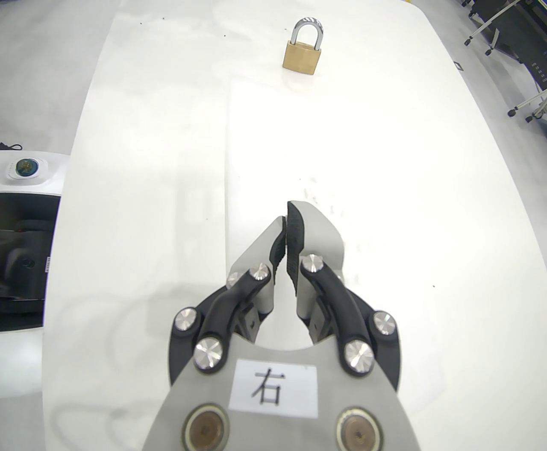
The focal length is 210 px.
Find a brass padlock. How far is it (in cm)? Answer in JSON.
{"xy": [301, 58], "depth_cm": 25.6}
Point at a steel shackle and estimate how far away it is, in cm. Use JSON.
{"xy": [308, 21], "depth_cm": 21.8}
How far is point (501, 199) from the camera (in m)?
0.276
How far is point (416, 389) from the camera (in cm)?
17.3
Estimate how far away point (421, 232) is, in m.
0.227
